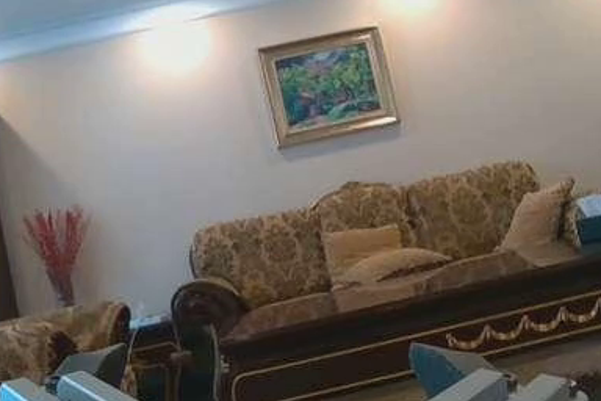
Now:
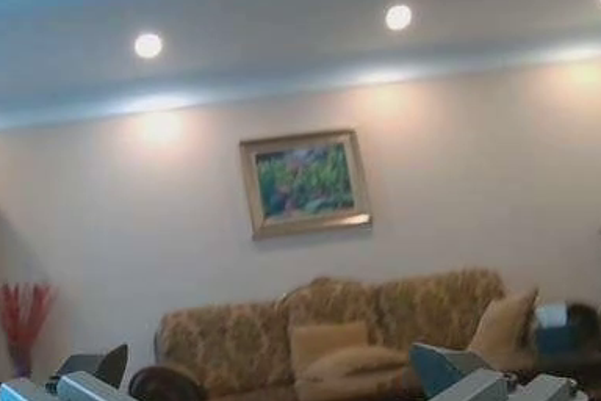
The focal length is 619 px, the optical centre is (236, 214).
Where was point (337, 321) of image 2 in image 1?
[369, 225]
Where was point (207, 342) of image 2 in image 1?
[242, 254]
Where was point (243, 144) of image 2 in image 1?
[262, 52]
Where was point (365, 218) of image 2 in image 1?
[391, 118]
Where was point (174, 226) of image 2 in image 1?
[199, 142]
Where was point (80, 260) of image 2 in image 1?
[109, 184]
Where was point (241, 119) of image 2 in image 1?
[258, 25]
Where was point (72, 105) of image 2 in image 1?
[83, 25]
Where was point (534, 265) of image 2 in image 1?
[568, 153]
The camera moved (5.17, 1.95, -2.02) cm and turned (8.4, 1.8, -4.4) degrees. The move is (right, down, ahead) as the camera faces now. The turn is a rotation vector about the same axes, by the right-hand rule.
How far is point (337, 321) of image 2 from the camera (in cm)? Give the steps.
In image 1: (369, 225)
Lens distortion: small
Without the rotation = (369, 225) rotated by (-8.4, -1.8, 4.4) degrees = (346, 326)
Disparity in x = 346 - 337 = 9 px, too small to triangulate
Estimated depth ~ 358.0 cm
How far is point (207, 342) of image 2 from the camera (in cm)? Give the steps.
In image 1: (242, 254)
Lens distortion: small
Without the rotation = (242, 254) rotated by (-8.4, -1.8, 4.4) degrees = (216, 346)
Disparity in x = 216 - 207 = 9 px, too small to triangulate
Estimated depth ~ 352.1 cm
